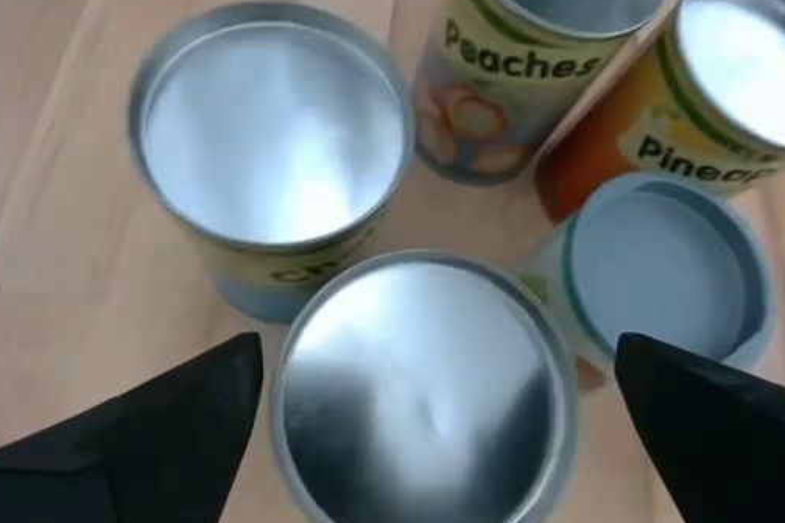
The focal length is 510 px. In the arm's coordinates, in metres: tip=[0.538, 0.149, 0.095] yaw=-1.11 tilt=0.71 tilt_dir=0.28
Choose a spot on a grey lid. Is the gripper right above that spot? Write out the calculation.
Grey lid: pixel (425, 385)
Spot straight below the gripper: (446, 352)
Offset right in the picture ≈ -0.004 m
Offset up in the picture ≈ -0.007 m
Picture right, in the arm's axes = (cos(yaw), sin(yaw)) = (cos(-1.11), sin(-1.11)) = (0.445, -0.896)
Picture up, in the arm's axes = (-sin(yaw), cos(yaw)) = (0.896, 0.445)
Move = offset right * picture right + offset up * picture up = -0.004 * (0.445, -0.896) + (-0.007) * (0.896, 0.445) = (-0.008, 0.000) m
Goal = tip + move = (0.538, 0.149) + (-0.008, 0.000) = (0.530, 0.149) m
Distance to move = sqrt((-0.008)^2 + 0.000^2) = 0.008 m
Lined up (within 0.02 m)? 0.008 < 0.02, so yes
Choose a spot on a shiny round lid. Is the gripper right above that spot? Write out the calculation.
Shiny round lid: pixel (771, 56)
Spot straight below the gripper: (446, 352)
Offset right in the picture ≈ 0.106 m
Offset up in the picture ≈ 0.095 m
Picture right, in the arm's axes = (cos(yaw), sin(yaw)) = (cos(-1.11), sin(-1.11)) = (0.445, -0.896)
Picture up, in the arm's axes = (-sin(yaw), cos(yaw)) = (0.896, 0.445)
Move = offset right * picture right + offset up * picture up = 0.106 * (0.445, -0.896) + 0.095 * (0.896, 0.445) = (0.132, -0.053) m
Goal = tip + move = (0.538, 0.149) + (0.132, -0.053) = (0.670, 0.096) m
Distance to move = sqrt(0.132^2 + (-0.053)^2) = 0.142 m
Lined up (within 0.02 m)? 0.142 >= 0.02, so no
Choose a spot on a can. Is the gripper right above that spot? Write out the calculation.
Can: pixel (737, 98)
Spot straight below the gripper: (446, 352)
Offset right in the picture ≈ 0.091 m
Offset up in the picture ≈ 0.078 m
Picture right, in the arm's axes = (cos(yaw), sin(yaw)) = (cos(-1.11), sin(-1.11)) = (0.445, -0.896)
Picture up, in the arm's axes = (-sin(yaw), cos(yaw)) = (0.896, 0.445)
Move = offset right * picture right + offset up * picture up = 0.091 * (0.445, -0.896) + 0.078 * (0.896, 0.445) = (0.110, -0.047) m
Goal = tip + move = (0.538, 0.149) + (0.110, -0.047) = (0.648, 0.102) m
Distance to move = sqrt(0.110^2 + (-0.047)^2) = 0.120 m
Lined up (within 0.02 m)? 0.120 >= 0.02, so no
